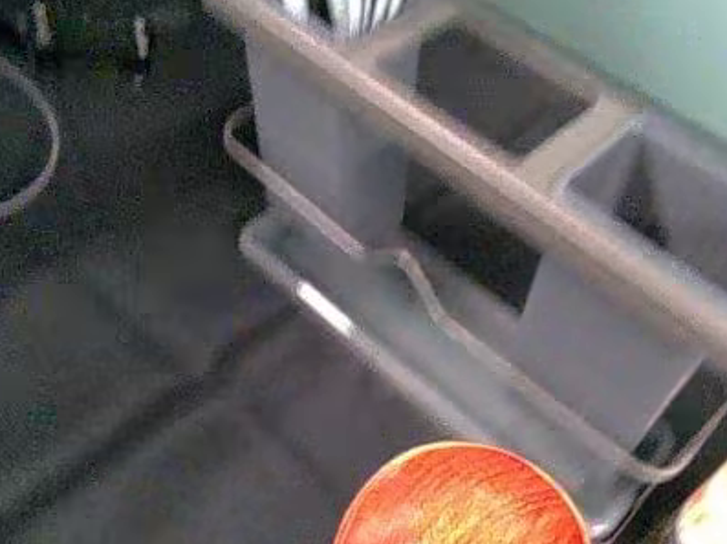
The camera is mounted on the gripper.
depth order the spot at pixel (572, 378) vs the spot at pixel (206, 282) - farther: The spot at pixel (206, 282).
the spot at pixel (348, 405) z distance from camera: 34.1 centimetres.
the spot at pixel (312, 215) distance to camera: 30.9 centimetres.
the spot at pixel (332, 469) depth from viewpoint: 32.3 centimetres.
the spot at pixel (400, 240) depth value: 38.4 centimetres.
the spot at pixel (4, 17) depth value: 34.0 centimetres.
